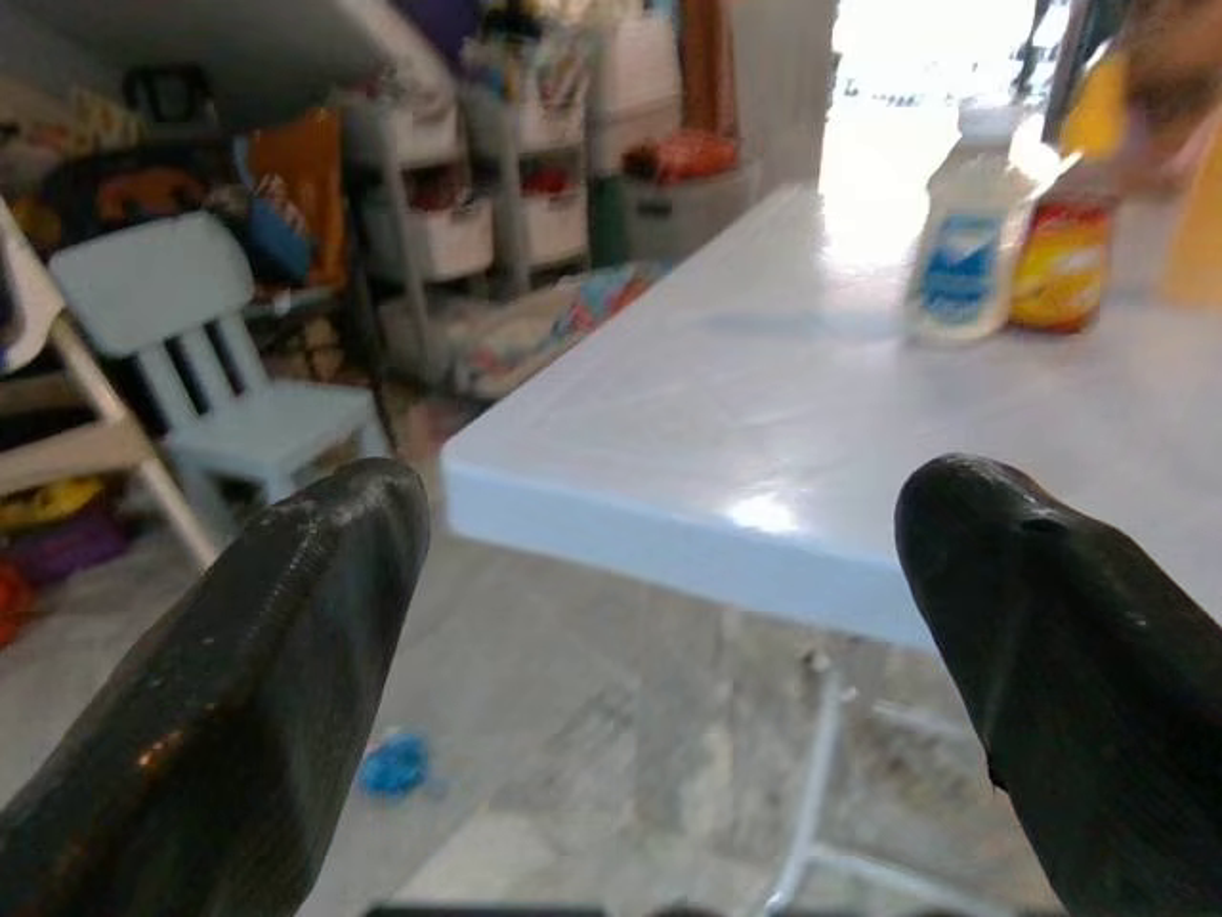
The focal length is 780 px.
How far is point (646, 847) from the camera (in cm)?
101.0
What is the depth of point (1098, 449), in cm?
38.8
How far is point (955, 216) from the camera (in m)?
0.463
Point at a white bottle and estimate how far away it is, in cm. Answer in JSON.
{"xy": [982, 199], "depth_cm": 45.8}
